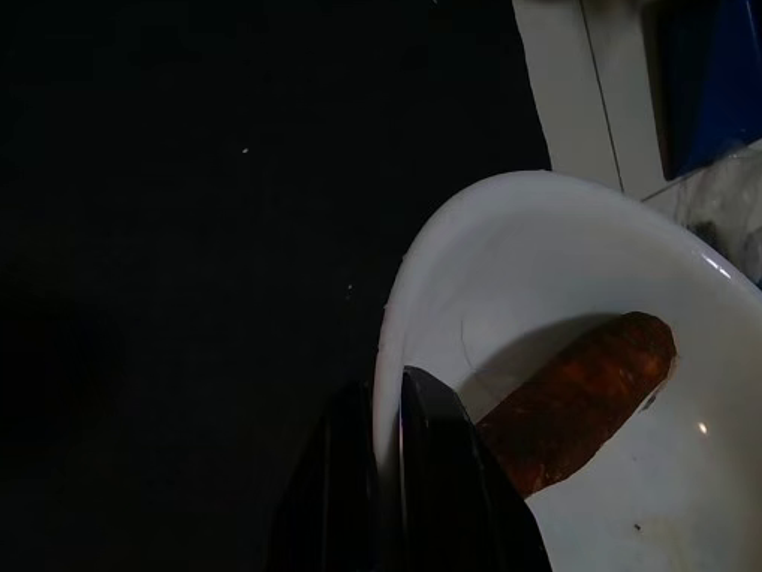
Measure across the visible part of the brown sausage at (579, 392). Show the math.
Physical span ≈ 2.2 cm
Opposite edges: (551, 358), (614, 434)
Apparent span = √((614 − 551)² + (434 − 358)²) = 99 px
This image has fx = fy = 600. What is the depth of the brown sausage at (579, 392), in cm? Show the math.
Depth = focal length × physical span / apparent span = 600 × 2.2 / 99 = 13.3 cm
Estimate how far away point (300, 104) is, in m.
0.617
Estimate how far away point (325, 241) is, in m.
0.642
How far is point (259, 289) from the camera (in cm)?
61.4
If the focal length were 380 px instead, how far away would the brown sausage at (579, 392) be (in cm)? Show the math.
Depth = focal length × physical span / apparent span = 380 × 2.2 / 99 = 8.4 cm
